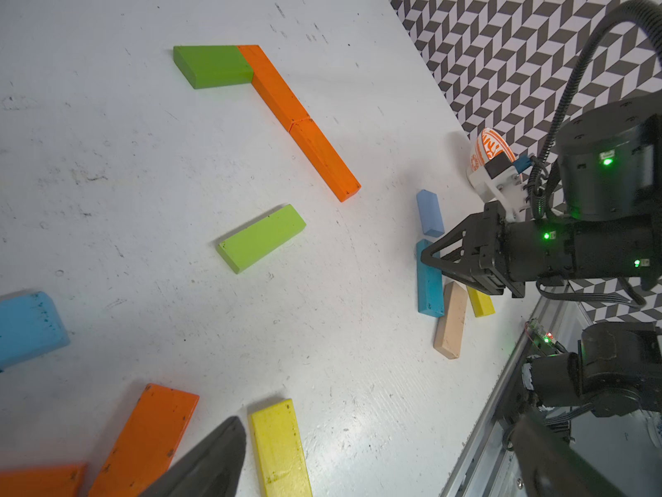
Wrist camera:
Which is nearer to the camera, would you say: pixel x=474, y=133 or pixel x=221, y=310?
pixel x=221, y=310
Please estimate how far pixel x=184, y=311 lies from pixel x=86, y=337. (in centimetres) Leave out the unit.
5.0
How much further from the camera does pixel x=358, y=50 appear to be than pixel x=184, y=311? (in centimetres) Leave out the unit.
25.5
For pixel x=578, y=476 and pixel x=151, y=186, whose distance to the camera is larger?
pixel x=151, y=186
What's the camera depth reading for pixel x=86, y=337? (in centimetres) Leave out the unit.
18.2
Estimate the real-world distance between pixel x=578, y=476 and pixel x=151, y=186. (in centimetres) Leave out the unit.
27.7
Work out how far pixel x=221, y=310 is from pixel x=474, y=133. (in centimetres) Leave out the unit.
60.4
